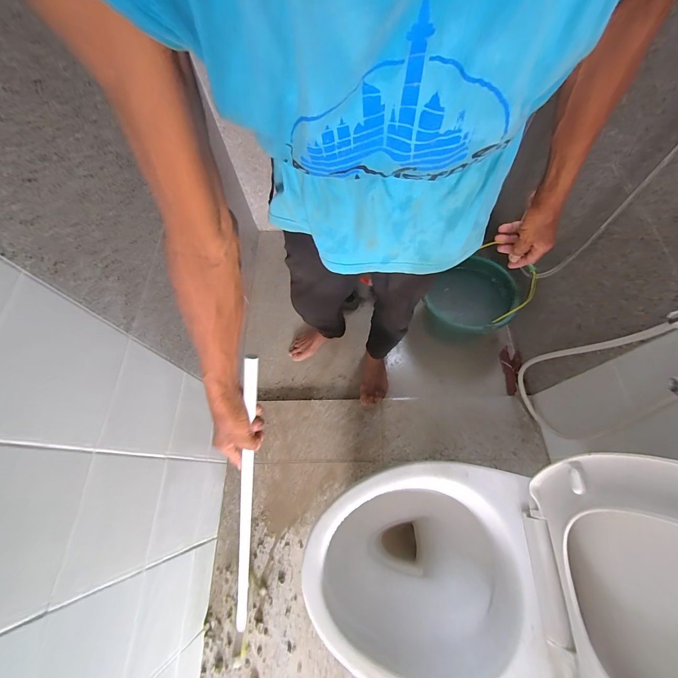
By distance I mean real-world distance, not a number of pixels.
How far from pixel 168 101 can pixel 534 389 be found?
46.05 inches

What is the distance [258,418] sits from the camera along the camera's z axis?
498 millimetres

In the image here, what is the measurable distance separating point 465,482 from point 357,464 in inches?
16.91

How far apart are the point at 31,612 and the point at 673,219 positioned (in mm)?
1173

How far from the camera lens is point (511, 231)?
0.583m

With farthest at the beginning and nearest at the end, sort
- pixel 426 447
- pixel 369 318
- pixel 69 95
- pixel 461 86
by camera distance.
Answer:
pixel 369 318
pixel 426 447
pixel 69 95
pixel 461 86

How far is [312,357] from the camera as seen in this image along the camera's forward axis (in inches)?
45.41

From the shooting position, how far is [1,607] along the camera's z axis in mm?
346

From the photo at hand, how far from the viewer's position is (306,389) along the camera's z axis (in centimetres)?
110.5

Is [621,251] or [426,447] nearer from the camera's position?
[621,251]

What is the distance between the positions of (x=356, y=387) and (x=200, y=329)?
2.524 feet

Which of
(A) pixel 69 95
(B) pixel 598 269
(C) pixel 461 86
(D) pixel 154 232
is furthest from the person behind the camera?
(B) pixel 598 269

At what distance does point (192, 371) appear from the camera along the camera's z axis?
76.8cm

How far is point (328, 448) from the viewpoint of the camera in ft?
3.240

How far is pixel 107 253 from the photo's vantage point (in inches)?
20.12

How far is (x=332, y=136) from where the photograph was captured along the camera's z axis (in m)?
0.235

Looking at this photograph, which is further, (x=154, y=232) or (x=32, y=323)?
(x=154, y=232)

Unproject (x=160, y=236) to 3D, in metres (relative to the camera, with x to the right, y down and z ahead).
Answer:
(-0.387, -0.223, 0.653)

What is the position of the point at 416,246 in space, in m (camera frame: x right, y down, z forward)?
(0.115, -0.137, 0.445)

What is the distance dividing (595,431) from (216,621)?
1.081m

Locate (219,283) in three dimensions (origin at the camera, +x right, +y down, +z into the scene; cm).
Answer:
(-14.0, -6.5, 35.2)

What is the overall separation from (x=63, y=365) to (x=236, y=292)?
0.944 feet

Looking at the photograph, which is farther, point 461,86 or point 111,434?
point 111,434
